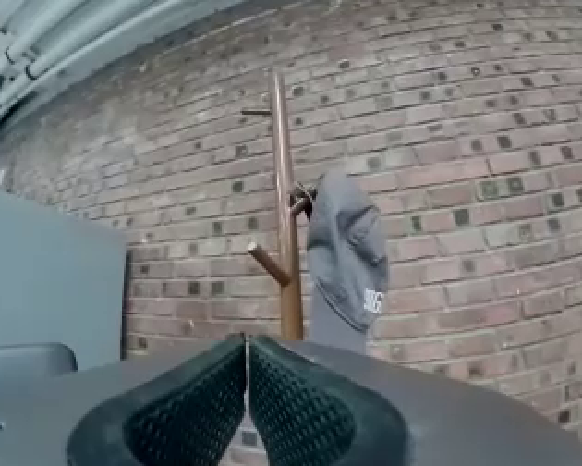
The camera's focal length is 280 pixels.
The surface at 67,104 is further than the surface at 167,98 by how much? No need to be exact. 10 inches
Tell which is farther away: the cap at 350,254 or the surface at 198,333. the surface at 198,333
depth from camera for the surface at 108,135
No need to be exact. 41 inches
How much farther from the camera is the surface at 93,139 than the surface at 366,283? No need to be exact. 29 inches
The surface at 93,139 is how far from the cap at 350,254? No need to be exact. 53 inches
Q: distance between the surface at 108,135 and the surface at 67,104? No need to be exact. 25 inches
